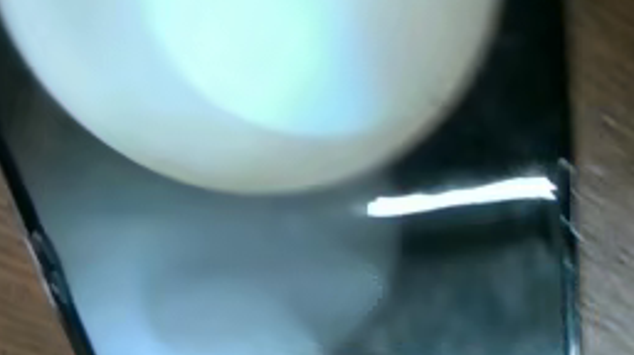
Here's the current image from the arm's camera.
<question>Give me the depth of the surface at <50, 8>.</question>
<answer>approx. 9.4 cm</answer>
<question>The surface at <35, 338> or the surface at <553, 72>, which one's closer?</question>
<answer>the surface at <553, 72></answer>
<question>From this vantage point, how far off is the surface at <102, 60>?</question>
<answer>approx. 9.7 cm</answer>
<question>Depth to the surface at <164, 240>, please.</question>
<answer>approx. 10.9 cm</answer>
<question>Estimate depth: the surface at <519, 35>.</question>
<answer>approx. 9.3 cm</answer>
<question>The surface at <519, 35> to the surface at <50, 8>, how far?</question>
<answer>approx. 5.4 cm</answer>
